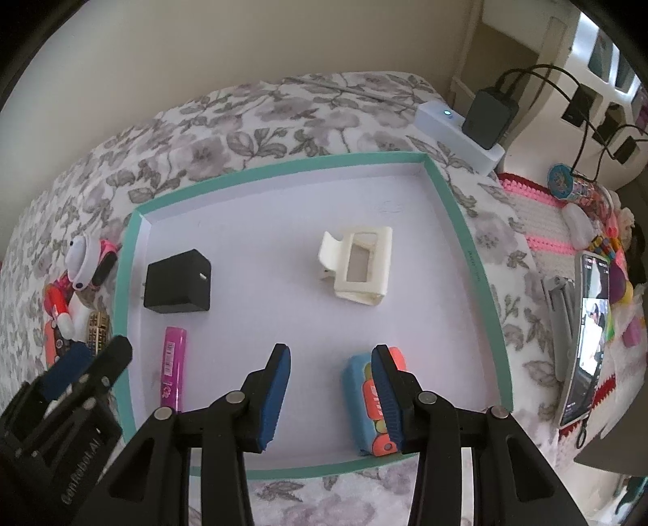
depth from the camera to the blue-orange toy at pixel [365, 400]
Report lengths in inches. 5.5
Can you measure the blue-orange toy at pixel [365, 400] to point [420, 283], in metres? 0.097
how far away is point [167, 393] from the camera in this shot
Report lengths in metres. 0.146
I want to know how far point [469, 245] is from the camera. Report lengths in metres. 0.169
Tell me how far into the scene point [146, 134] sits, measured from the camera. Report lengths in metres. 0.276
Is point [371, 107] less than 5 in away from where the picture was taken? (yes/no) no
